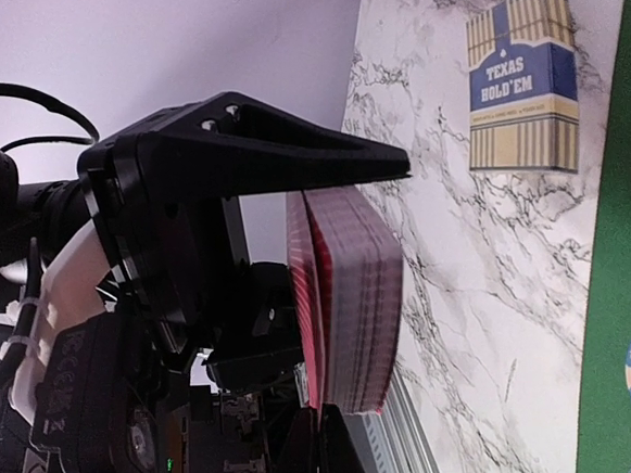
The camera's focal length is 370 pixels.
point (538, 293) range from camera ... 17 centimetres
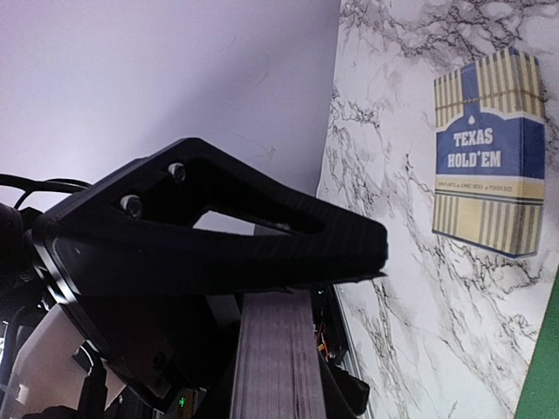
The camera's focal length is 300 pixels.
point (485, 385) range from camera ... 11 centimetres
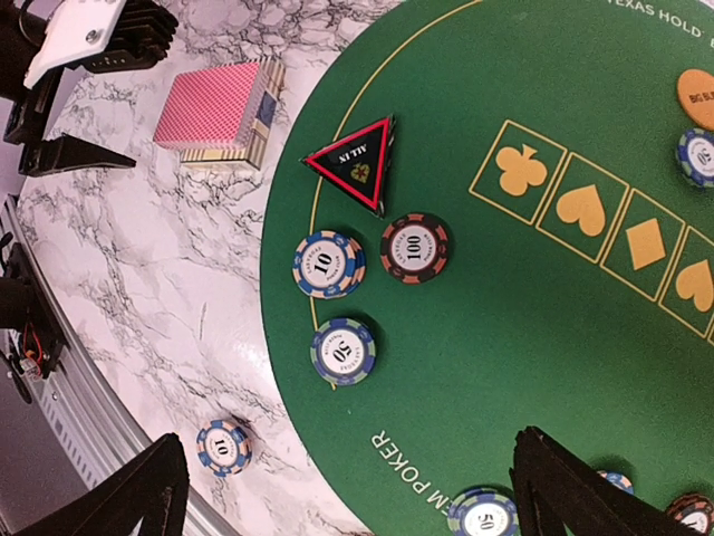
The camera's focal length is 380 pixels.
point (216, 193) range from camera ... 28 centimetres
